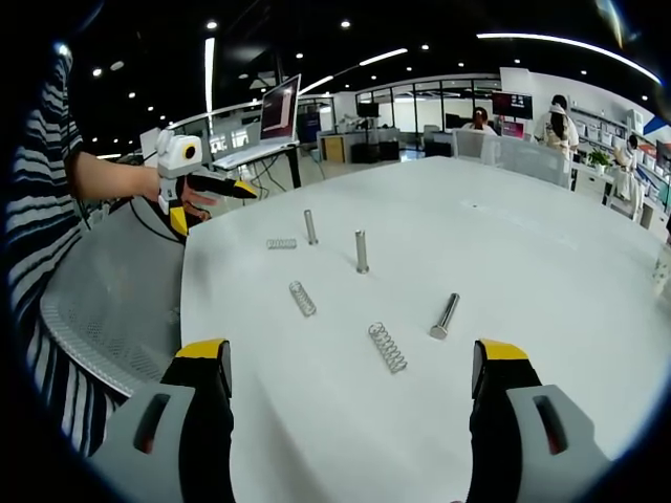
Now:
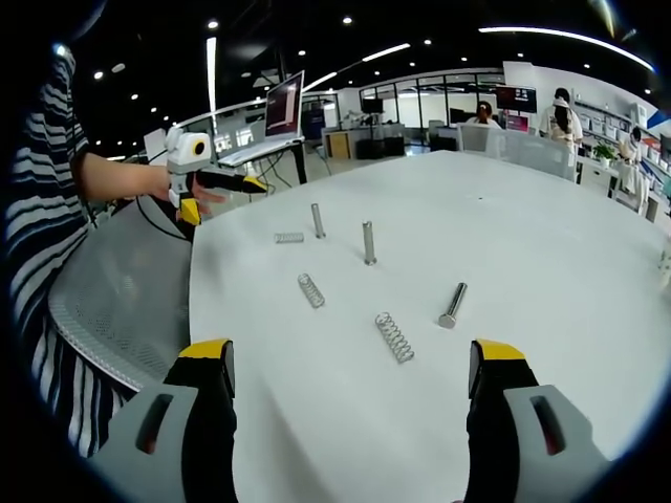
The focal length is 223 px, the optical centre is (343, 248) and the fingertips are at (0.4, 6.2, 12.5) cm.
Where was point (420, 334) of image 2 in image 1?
[413, 345]
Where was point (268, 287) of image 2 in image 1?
[260, 294]
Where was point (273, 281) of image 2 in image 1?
[264, 288]
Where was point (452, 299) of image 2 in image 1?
[444, 310]
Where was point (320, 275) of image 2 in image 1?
[312, 282]
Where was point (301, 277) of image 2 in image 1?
[293, 284]
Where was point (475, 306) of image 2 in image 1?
[467, 317]
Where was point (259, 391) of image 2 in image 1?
[255, 395]
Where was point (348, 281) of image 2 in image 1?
[340, 289]
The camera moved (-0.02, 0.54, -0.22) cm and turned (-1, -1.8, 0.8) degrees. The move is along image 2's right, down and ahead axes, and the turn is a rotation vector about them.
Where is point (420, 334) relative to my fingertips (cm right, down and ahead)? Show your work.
In image 1: (413, 345)
Lens distortion: small
Corrected for the turn = (413, 345) rotated by (1, 1.8, -0.8) degrees = (422, 340)
Parallax in y = 340 - 334 = 6 px, too small to triangulate
Depth by eye ~ 18.7 cm
Right of the camera ~ 7.2 cm
Down from the camera ~ 8.0 cm
From the fingertips = (right, down, depth) - fingertips = (7.2, 8.0, 18.7) - (0.4, 6.2, 12.5) = (6.8, 1.8, 6.2) cm
Between the fingers? no
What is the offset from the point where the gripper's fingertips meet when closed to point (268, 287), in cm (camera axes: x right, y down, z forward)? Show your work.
In image 1: (260, 294)
Lens distortion: small
Corrected for the turn = (260, 294) rotated by (1, 1.8, -0.8) degrees = (269, 291)
Parallax in y = 291 - 287 = 4 px, too small to triangulate
Depth by eye ~ 27.8 cm
Right of the camera ~ -9.8 cm
Down from the camera ~ 5.1 cm
From the fingertips = (right, down, depth) - fingertips = (-9.8, 5.1, 27.8) - (0.4, 6.2, 12.5) = (-10.2, -1.1, 15.3) cm
Between the fingers? no
